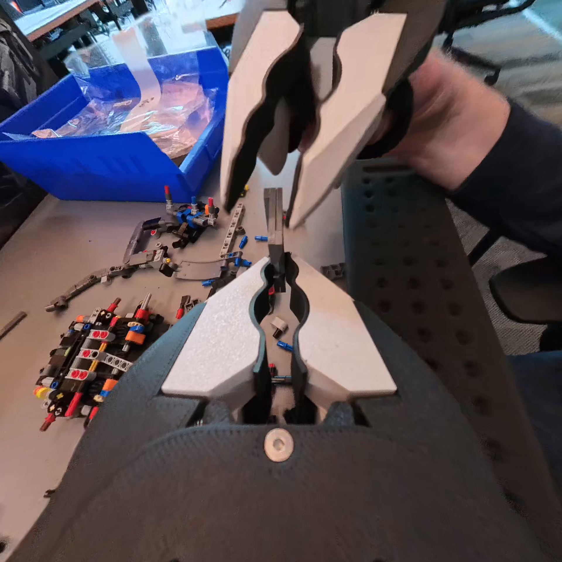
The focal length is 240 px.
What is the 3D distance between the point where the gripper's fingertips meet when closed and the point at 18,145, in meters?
0.38

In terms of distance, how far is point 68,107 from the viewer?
0.39 m

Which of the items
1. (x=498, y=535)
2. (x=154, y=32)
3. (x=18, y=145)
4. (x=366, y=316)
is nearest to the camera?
(x=498, y=535)

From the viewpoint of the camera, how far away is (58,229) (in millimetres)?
354

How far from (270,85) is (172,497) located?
15.0cm

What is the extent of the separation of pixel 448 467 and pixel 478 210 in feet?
0.86

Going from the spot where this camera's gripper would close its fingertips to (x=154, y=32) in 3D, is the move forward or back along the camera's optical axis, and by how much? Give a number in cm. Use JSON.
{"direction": "forward", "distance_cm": 17.7}

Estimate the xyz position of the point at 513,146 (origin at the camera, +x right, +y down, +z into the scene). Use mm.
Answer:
(187, -108, 190)

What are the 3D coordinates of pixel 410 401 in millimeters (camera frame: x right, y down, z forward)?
(33, 31, 61)

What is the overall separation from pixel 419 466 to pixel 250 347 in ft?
0.16

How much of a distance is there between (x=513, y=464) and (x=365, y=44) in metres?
0.22

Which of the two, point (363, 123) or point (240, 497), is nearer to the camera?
point (240, 497)

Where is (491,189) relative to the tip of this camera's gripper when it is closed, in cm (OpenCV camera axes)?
(18.7, -6.6, 5.9)

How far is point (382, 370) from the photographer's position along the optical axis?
69 mm

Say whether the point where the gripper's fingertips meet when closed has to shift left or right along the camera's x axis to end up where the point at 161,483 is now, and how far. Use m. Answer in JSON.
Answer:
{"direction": "left", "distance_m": 0.022}

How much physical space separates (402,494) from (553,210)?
285mm

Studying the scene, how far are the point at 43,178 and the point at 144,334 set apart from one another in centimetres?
31.9

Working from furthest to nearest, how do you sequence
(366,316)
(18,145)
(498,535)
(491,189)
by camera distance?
(18,145)
(491,189)
(366,316)
(498,535)

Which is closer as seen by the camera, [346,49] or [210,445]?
[210,445]

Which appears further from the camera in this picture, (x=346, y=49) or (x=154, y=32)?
(x=154, y=32)

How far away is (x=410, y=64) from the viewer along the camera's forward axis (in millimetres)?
95

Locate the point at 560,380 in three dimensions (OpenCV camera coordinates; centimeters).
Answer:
(29.3, 10.4, 24.7)

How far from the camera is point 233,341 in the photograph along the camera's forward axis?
7.8 centimetres

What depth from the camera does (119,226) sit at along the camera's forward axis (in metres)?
0.33

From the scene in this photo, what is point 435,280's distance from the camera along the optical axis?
18.9cm

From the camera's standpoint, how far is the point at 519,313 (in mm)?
269

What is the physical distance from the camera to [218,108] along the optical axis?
14.91 inches
